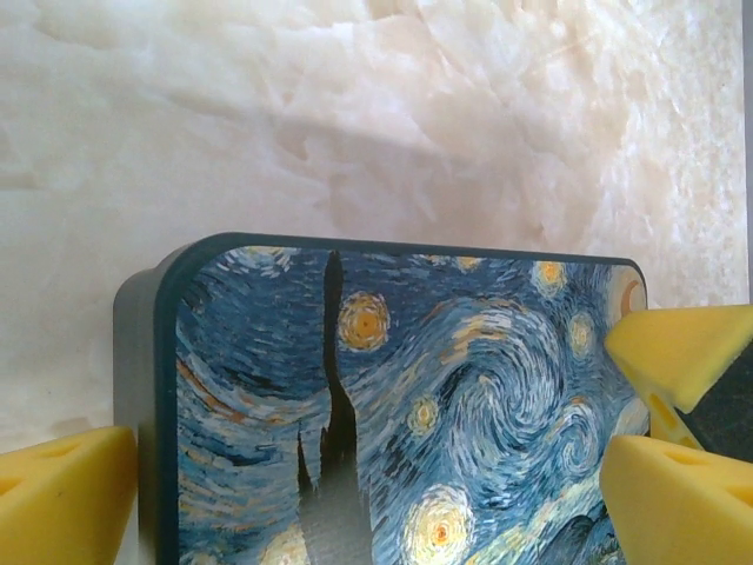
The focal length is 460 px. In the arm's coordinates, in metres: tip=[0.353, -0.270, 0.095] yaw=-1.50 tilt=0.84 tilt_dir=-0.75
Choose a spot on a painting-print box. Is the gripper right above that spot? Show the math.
Painting-print box: at (335, 400)
Going straight down, the gripper lands at: (362, 451)
Gap right in the image ≈ -0.006 m
Gap up in the image ≈ 0.010 m
Image right, in the arm's axes = (cos(yaw), sin(yaw)) = (cos(-1.50), sin(-1.50)) = (0.071, -0.997)
Image up, in the arm's axes = (-sin(yaw), cos(yaw)) = (0.997, 0.071)
Move = gap right × image right + gap up × image up = -0.006 × (0.071, -0.997) + 0.010 × (0.997, 0.071) = (0.010, 0.007) m
Goal = tip + move = (0.353, -0.270) + (0.010, 0.007) = (0.363, -0.263) m
Length of the move = √(0.010² + 0.007²) = 0.012 m
Lined up (within 0.02 m)? 0.012 < 0.02, so yes
